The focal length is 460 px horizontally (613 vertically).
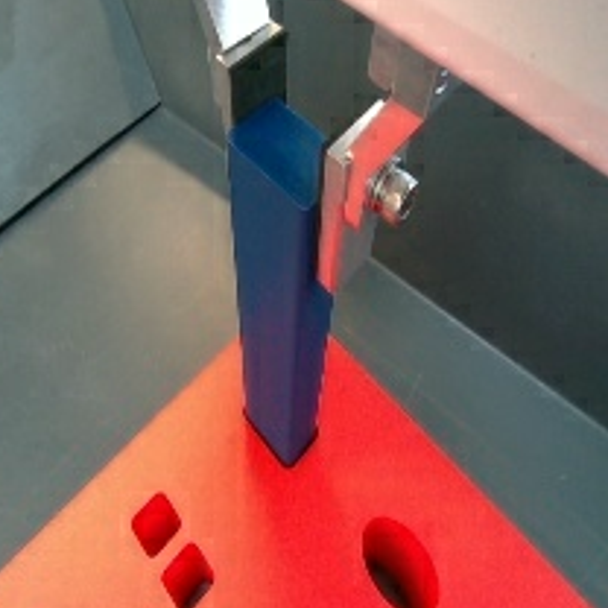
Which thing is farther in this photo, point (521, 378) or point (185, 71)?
point (185, 71)

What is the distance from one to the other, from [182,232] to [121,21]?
186mm

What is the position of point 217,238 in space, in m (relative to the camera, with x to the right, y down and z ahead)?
(-0.070, -0.040, 0.365)

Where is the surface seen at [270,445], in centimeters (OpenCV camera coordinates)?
(-1.7, 5.3, 22.6)

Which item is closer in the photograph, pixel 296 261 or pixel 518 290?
pixel 296 261

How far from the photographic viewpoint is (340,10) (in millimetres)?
310

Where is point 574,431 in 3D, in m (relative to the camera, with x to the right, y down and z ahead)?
(0.171, 0.061, 0.298)

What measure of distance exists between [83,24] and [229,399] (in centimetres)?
32.8

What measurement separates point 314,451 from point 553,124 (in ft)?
0.593

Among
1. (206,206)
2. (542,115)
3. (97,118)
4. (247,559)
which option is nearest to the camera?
(542,115)

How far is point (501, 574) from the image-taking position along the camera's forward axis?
0.677ft

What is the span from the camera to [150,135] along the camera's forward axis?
42.4 cm

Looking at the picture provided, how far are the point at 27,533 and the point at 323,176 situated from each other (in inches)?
9.55

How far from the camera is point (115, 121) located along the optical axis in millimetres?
418

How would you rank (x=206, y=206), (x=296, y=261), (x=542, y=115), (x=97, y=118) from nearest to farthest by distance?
1. (x=542, y=115)
2. (x=296, y=261)
3. (x=206, y=206)
4. (x=97, y=118)

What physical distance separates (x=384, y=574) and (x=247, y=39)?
0.205 m

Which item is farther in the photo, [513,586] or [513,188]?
[513,188]

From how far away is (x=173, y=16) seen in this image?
389 millimetres

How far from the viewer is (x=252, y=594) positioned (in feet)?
0.644

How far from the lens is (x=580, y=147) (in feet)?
0.221

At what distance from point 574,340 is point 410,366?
9.9cm

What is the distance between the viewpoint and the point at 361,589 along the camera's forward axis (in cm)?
20.0

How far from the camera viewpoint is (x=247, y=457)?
0.226m
